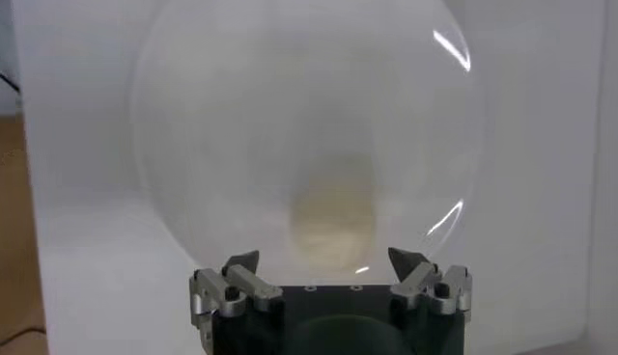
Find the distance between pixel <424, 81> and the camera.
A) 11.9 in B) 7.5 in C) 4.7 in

A

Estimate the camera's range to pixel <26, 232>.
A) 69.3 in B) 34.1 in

B

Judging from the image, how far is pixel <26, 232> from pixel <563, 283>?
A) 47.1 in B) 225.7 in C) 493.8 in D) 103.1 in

A

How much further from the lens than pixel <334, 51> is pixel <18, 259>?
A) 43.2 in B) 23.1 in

B

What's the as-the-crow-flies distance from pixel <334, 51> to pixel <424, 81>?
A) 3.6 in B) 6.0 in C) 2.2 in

A

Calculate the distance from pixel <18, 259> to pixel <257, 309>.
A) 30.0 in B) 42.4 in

B

